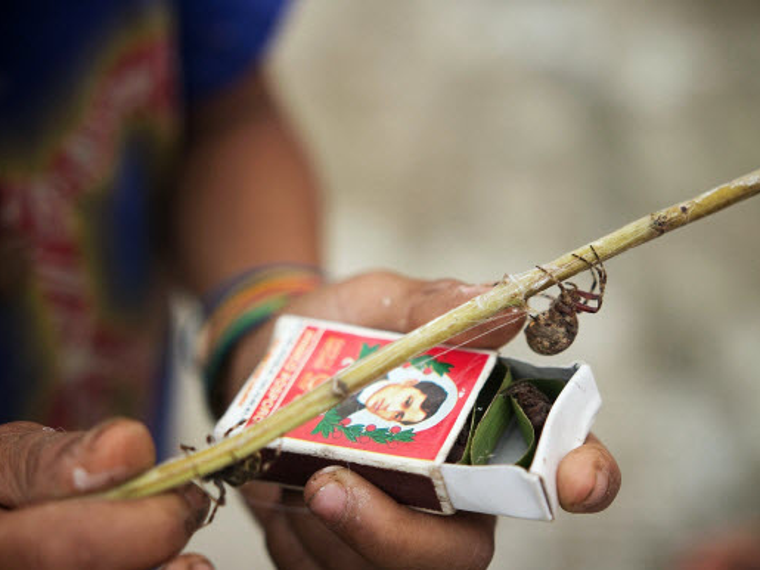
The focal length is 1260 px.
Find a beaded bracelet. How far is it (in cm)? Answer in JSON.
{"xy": [247, 309], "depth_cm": 35.7}
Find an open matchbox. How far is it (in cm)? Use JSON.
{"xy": [410, 426], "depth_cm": 26.9}
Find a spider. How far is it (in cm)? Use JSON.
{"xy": [565, 312], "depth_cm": 26.3}
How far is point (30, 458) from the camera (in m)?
0.250
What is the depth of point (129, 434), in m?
0.245
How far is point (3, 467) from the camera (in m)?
0.253
